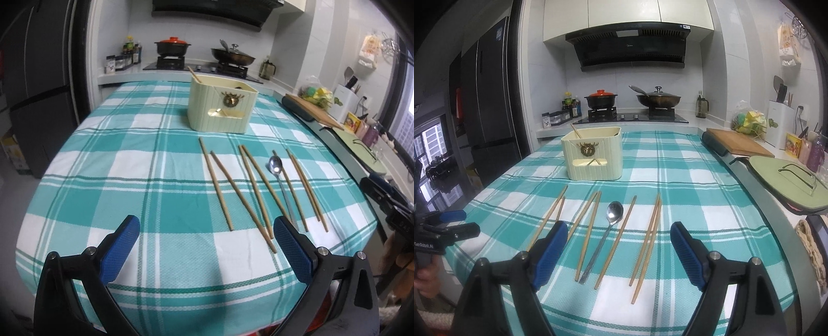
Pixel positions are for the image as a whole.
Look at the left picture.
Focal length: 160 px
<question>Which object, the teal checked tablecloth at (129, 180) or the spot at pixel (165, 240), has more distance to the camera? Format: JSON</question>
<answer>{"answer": "teal checked tablecloth at (129, 180)"}</answer>
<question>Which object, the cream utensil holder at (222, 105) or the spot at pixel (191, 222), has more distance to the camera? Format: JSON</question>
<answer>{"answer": "cream utensil holder at (222, 105)"}</answer>
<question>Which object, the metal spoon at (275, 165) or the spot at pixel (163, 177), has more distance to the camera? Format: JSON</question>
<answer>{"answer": "metal spoon at (275, 165)"}</answer>
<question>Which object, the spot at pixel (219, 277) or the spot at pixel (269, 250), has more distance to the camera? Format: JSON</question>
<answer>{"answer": "spot at pixel (269, 250)"}</answer>
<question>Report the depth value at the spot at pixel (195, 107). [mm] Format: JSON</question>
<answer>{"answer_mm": 360}</answer>
